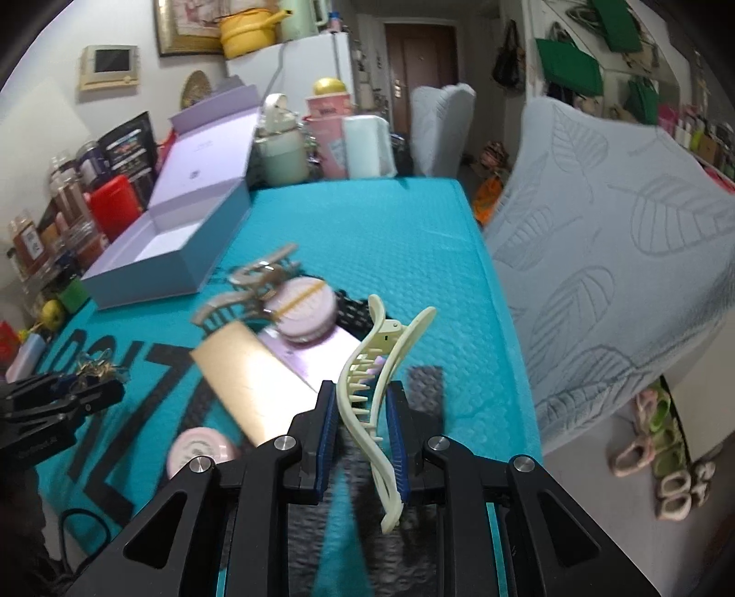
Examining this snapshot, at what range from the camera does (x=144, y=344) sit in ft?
0.754

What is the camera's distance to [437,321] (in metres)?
0.216

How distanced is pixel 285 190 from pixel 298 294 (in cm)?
32.5

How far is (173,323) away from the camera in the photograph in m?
0.248

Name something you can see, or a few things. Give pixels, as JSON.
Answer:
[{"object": "grey covered chair", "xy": [620, 257]}]

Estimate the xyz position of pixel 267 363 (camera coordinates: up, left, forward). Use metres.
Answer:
(-0.029, 0.055, 0.159)

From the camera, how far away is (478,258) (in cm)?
26.5

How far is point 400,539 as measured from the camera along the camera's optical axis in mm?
108

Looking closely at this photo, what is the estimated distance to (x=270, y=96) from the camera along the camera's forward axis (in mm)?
382

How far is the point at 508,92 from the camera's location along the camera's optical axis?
59.37 inches

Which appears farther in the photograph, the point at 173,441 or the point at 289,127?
the point at 289,127

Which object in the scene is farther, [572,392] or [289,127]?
[289,127]

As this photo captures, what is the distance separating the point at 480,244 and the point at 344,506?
27.2 cm

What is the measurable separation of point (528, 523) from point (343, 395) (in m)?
0.084

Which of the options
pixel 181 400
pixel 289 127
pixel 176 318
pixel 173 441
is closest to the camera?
pixel 173 441

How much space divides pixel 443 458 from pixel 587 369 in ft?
0.638

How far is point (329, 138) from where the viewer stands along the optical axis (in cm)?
43.2

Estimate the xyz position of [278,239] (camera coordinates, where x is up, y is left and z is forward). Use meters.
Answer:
(0.095, 0.106, 0.341)
